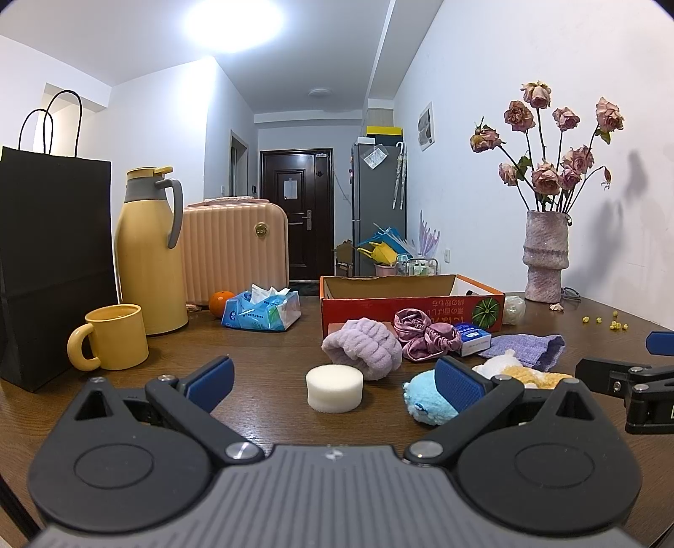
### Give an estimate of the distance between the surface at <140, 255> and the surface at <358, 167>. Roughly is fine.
about 2.9 meters

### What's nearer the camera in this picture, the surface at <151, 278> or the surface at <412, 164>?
the surface at <151, 278>

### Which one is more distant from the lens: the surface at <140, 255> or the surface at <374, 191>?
the surface at <374, 191>

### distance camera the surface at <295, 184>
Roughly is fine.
about 4.8 meters

